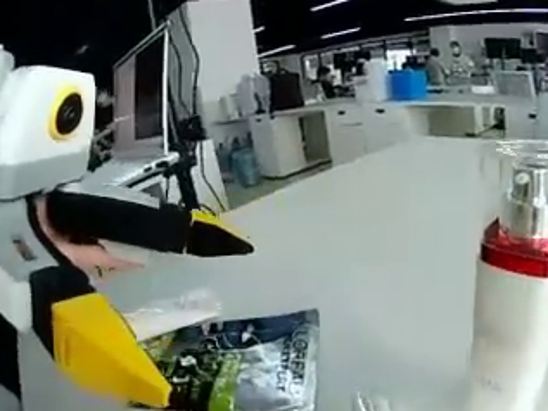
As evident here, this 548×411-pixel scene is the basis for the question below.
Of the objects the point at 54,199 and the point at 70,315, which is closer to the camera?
the point at 70,315

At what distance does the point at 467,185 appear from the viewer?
568mm

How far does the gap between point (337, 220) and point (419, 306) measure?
0.252 m

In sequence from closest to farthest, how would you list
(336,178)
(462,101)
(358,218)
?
(358,218), (336,178), (462,101)

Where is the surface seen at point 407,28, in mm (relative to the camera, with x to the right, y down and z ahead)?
(1873, -2838, 4920)

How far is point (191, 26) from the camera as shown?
4.096m

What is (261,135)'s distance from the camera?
151.35 inches

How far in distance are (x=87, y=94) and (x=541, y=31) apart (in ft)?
17.180

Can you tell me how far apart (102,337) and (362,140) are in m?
2.943

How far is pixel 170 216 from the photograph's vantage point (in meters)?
0.225

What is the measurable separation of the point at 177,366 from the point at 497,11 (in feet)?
19.146

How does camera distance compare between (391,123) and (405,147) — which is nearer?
(405,147)

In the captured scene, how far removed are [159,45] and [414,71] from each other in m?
2.504

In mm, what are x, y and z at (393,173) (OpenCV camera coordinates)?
(240, -69, 715)

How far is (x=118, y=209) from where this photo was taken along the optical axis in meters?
0.206

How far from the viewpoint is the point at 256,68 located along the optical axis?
4598mm

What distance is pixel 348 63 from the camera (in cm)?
507.5

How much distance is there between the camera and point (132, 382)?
99 mm

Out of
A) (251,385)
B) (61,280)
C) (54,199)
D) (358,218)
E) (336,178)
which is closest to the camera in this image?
(61,280)

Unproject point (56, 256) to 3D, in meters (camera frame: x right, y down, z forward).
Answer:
(-0.103, 0.018, 0.147)

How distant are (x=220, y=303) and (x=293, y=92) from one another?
3550mm

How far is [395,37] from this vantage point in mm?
4931

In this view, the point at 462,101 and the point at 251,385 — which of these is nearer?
the point at 251,385
